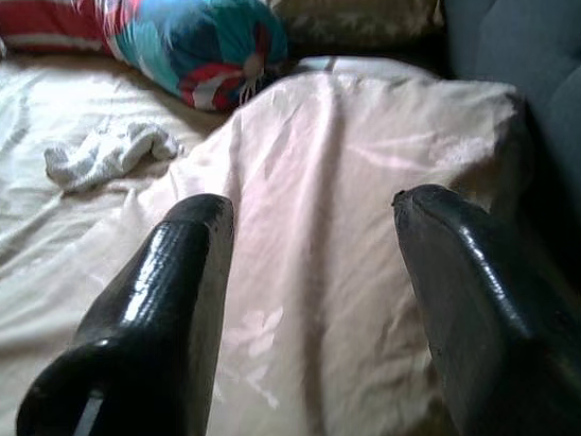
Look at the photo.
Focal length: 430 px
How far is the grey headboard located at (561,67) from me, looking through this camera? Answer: Approx. 432 mm.
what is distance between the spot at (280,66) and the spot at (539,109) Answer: Approx. 427 mm.
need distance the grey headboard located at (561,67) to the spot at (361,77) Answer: Approx. 230 mm.
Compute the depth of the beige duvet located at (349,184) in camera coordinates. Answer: Approx. 362 mm.
